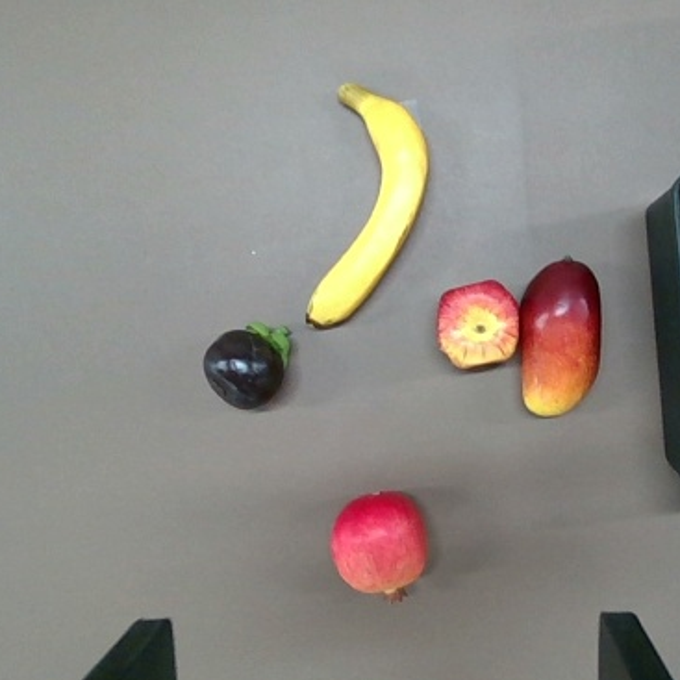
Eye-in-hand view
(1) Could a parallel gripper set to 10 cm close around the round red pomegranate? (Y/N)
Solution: Y.
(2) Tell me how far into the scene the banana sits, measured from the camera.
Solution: 54.3 cm.
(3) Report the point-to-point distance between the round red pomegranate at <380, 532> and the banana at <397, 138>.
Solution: 30.1 cm.
